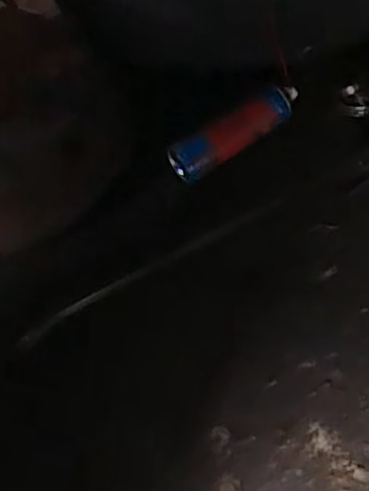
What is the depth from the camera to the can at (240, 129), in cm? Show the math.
Edge pixels: (171, 167), (297, 94)
Real size across the line of sight: about 17.7 cm
Apparent size = sqrt((297 - 171)^2 + (167 - 94)^2) = 146 px
Focal length: about 700 px
Depth = focal length * real size / apparent size = 700 * 17.7 / 146 = 84.9 cm
